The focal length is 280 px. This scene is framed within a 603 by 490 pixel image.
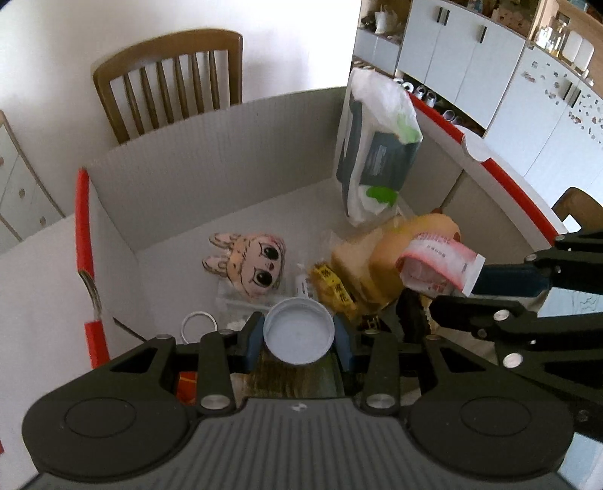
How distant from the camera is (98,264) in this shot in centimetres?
12.2

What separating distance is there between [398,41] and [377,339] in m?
2.644

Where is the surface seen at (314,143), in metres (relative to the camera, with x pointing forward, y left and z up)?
(0.240, -0.015, 0.094)

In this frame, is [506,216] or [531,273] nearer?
[531,273]

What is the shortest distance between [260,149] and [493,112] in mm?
2020

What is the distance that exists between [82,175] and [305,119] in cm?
17.2

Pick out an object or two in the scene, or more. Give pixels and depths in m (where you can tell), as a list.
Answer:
- white plastic bag (377,158): 0.192 m
- round pale-blue lid (298,332): 0.150 m
- yellow packet (333,288): 0.189 m
- white ring (198,326)

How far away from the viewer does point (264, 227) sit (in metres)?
0.252

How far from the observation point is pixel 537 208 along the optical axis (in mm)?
149

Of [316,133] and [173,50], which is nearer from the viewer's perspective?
[316,133]

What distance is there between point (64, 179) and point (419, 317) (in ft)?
3.664

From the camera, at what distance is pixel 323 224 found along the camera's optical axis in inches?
10.17

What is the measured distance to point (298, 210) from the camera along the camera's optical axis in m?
0.266

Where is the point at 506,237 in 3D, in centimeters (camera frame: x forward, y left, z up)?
(18.1, -16.8, 1.0)

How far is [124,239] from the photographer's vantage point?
0.206m

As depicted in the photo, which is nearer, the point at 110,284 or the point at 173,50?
the point at 110,284

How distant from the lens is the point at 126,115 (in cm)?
70.2

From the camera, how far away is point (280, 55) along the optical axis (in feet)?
2.709
